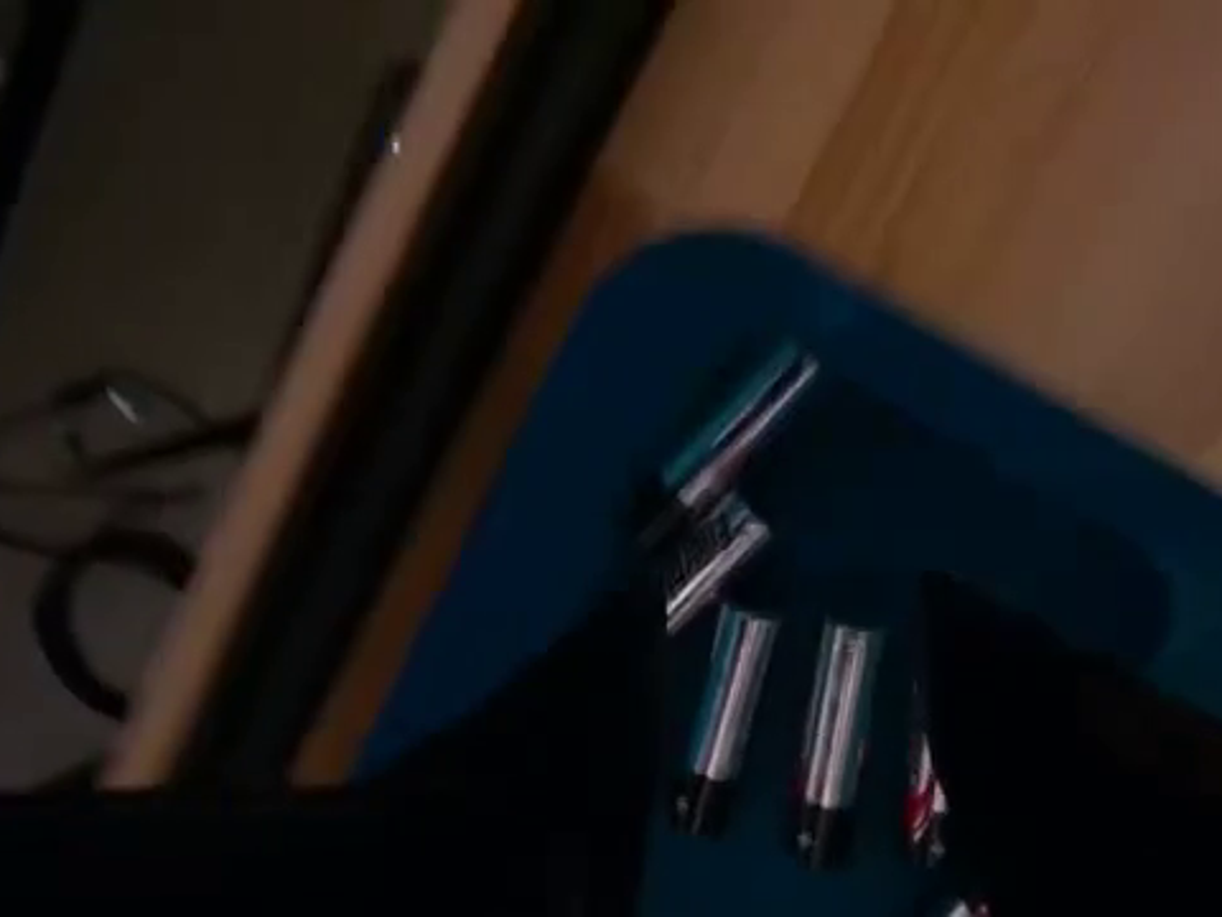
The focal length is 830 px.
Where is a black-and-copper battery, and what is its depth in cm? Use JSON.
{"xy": [747, 632], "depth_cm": 16.2}
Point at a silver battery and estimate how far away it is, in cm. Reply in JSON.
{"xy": [729, 536], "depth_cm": 16.3}
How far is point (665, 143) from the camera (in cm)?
16.2
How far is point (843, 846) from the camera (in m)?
0.17
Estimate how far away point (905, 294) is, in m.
0.16
